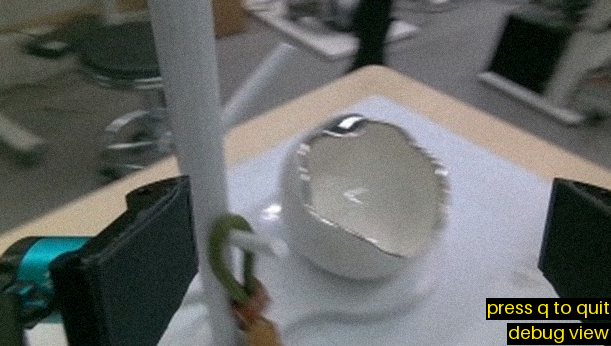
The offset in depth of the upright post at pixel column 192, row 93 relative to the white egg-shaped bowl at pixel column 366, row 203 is -8 inches.
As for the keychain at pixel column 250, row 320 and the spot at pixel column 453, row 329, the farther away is the spot at pixel column 453, row 329.
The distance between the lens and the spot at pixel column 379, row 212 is 14 inches.
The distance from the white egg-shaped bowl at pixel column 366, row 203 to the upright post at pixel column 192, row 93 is 9 inches.
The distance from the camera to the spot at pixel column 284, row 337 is 12 inches.
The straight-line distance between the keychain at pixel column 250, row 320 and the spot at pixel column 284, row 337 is 3 inches.
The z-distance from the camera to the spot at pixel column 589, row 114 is 73 inches.
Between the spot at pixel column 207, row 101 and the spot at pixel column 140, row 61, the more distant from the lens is the spot at pixel column 140, row 61.
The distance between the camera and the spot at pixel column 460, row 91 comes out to 79 inches.
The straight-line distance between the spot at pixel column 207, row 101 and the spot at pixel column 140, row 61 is 39 inches.
